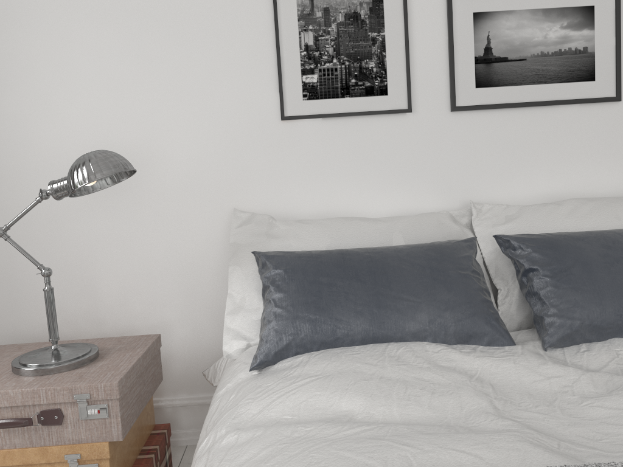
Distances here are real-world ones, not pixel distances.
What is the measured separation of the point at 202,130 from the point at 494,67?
1.24 metres

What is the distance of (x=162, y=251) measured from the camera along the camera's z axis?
7.49 ft

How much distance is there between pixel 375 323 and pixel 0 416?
1150mm

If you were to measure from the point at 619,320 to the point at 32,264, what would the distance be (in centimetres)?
221

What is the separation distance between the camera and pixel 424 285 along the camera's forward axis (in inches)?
67.4

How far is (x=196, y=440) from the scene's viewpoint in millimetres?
2343

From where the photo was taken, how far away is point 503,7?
7.28ft

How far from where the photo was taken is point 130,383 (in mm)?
1709

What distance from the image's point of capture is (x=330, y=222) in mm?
2062

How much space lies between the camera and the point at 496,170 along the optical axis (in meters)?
2.29

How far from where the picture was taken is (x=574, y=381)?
4.71ft

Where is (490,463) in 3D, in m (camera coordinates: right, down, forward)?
(0.35, 0.45, 1.06)

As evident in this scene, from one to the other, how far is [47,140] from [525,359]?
1.98m

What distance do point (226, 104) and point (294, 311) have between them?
1.00 m

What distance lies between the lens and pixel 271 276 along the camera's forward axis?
5.96 feet

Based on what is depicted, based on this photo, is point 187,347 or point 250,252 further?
point 187,347

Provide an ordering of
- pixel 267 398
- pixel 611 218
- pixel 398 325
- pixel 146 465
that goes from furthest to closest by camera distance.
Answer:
pixel 611 218 > pixel 146 465 > pixel 398 325 > pixel 267 398

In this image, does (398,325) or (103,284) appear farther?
(103,284)

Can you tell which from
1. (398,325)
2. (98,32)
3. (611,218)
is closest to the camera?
(398,325)

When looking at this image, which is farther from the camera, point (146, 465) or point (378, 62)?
point (378, 62)

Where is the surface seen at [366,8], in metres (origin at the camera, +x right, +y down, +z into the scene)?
(0.22, -0.92, 2.20)

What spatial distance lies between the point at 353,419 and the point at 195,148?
136cm

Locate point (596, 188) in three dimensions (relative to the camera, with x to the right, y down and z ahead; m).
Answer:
(1.22, -0.19, 2.31)
